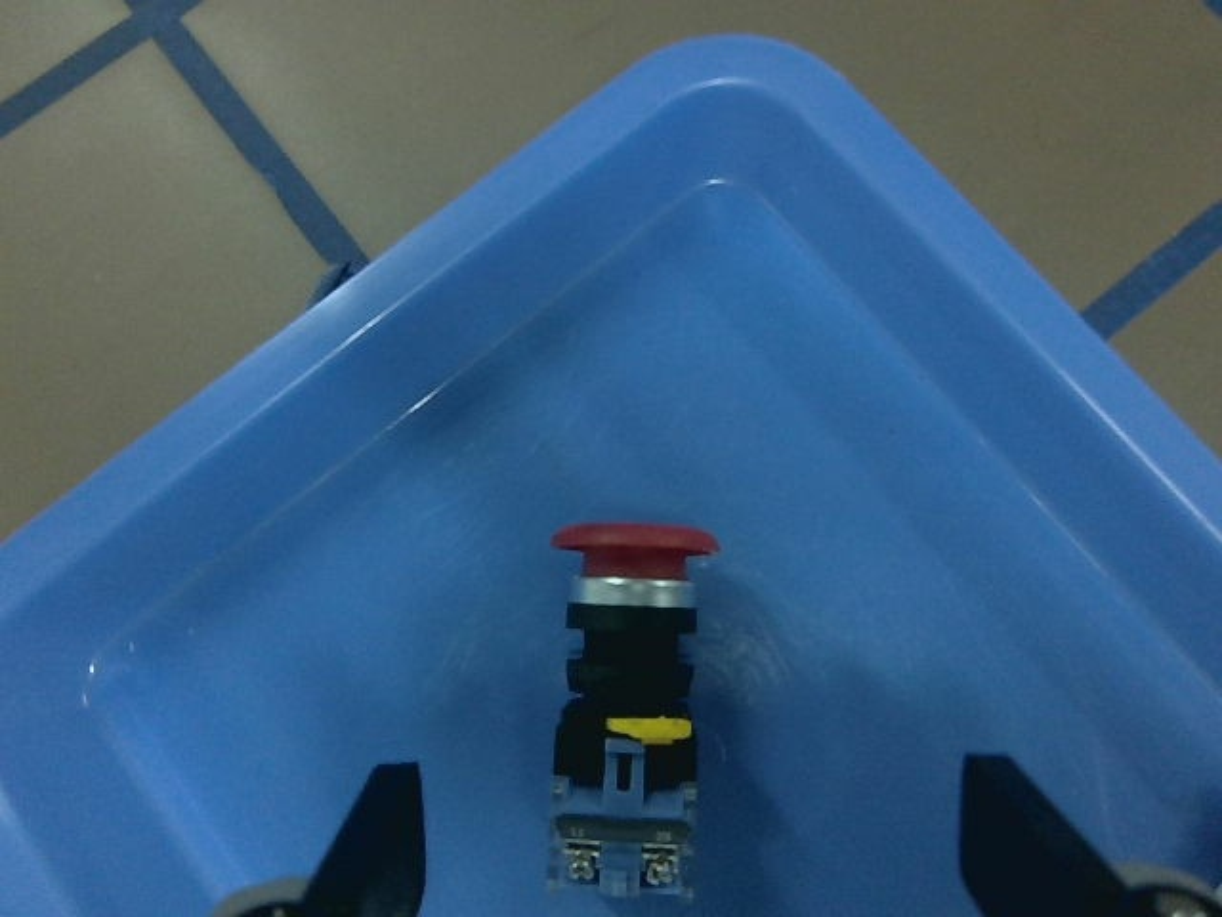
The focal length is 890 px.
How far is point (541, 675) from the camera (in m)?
0.22
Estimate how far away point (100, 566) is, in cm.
20.1
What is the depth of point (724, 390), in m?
0.23
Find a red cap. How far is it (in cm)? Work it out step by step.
Position in the image: (621, 549)
Edges: (581, 551), (716, 551)
Apparent size = 716 - 581 = 135 px
True size ~ 3.0 cm
Depth = focal length * true size / apparent size = 890 * 3.0 / 135 = 19.8 cm
